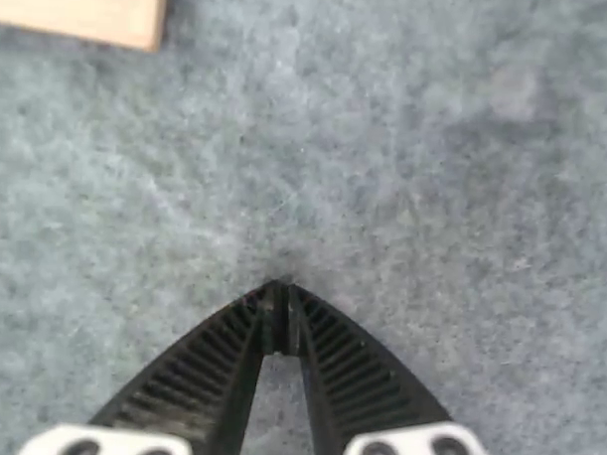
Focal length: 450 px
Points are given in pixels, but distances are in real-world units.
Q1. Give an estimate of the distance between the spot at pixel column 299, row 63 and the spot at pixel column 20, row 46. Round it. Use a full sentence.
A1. As the crow flies, the spot at pixel column 299, row 63 to the spot at pixel column 20, row 46 is 6 centimetres.

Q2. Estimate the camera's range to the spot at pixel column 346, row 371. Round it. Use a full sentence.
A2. Relative to the camera, the spot at pixel column 346, row 371 sits at a depth of 9 centimetres.

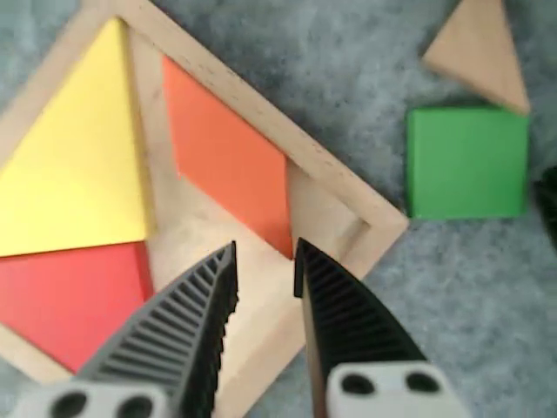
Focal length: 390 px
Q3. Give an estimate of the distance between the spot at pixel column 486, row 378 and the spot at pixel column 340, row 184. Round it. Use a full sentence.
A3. As the crow flies, the spot at pixel column 486, row 378 to the spot at pixel column 340, row 184 is 8 centimetres.

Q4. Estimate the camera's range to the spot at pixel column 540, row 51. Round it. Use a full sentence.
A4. Relative to the camera, the spot at pixel column 540, row 51 sits at a depth of 11 centimetres.

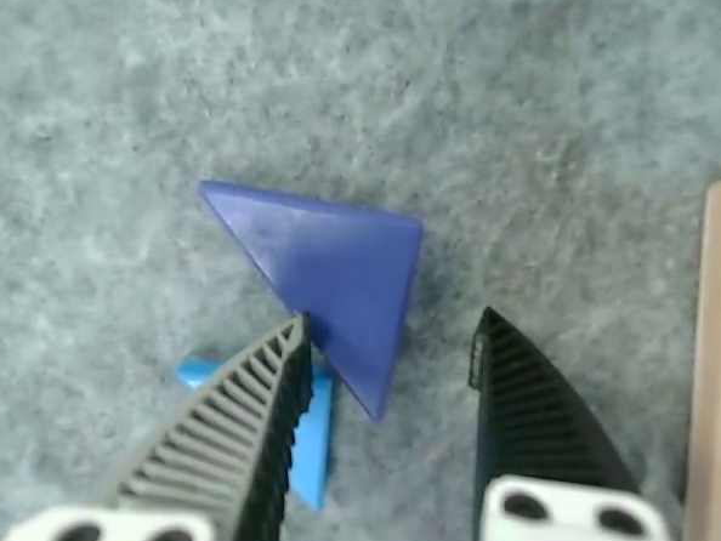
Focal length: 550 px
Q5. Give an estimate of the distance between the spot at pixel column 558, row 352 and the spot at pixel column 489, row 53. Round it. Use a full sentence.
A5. As the crow flies, the spot at pixel column 558, row 352 to the spot at pixel column 489, row 53 is 6 centimetres.

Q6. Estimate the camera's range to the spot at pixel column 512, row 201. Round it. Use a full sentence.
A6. Relative to the camera, the spot at pixel column 512, row 201 sits at a depth of 11 centimetres.

